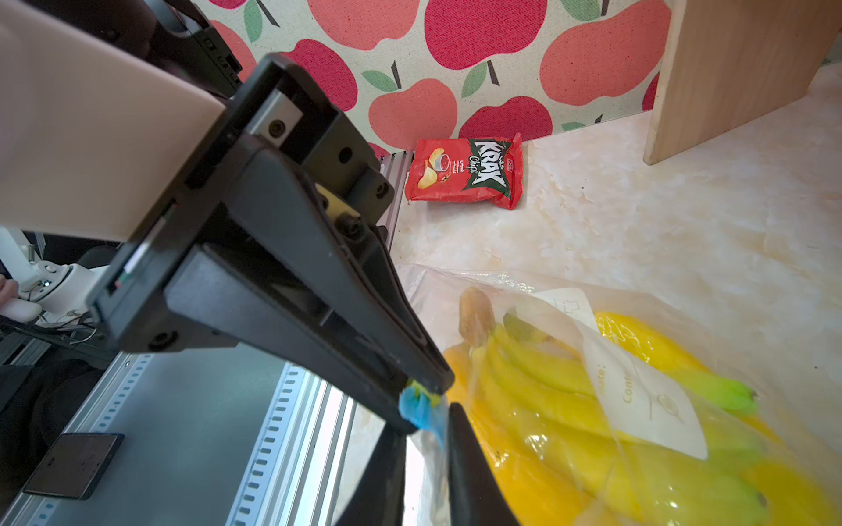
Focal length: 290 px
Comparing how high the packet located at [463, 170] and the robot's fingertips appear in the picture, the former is higher.
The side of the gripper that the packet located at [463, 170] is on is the right.
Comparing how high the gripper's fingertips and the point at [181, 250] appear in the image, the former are lower.
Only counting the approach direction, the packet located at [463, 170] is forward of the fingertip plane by 43.5 cm.
